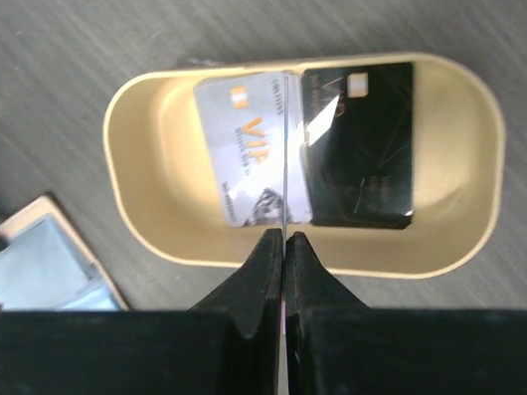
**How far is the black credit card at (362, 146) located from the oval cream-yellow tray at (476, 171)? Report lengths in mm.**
57 mm.

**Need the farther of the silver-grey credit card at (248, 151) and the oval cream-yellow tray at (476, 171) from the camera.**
The silver-grey credit card.

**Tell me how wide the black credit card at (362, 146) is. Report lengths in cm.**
5.5 cm.

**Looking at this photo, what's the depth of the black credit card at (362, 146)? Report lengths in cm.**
22.6 cm.

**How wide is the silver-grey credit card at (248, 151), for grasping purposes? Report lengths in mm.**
55 mm.

